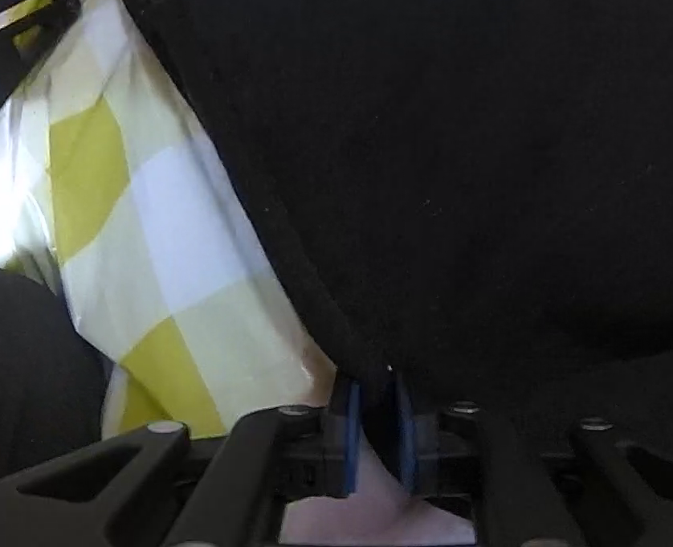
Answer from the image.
* **3D dist the spot at pixel [161, 343] to the yellow-and-white checked bedsheet at [112, 174]:** 6.4cm
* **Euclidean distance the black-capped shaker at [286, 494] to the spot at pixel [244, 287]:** not found
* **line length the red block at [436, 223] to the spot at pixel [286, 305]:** not in this picture
